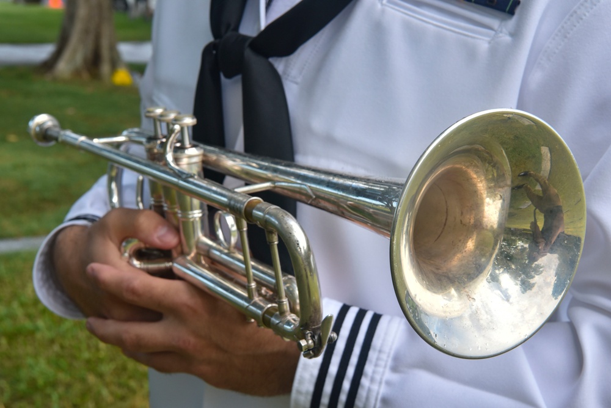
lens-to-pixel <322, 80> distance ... 20.5 in
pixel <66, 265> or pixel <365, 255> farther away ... pixel <66, 265>
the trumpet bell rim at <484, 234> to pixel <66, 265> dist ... 10.9 in
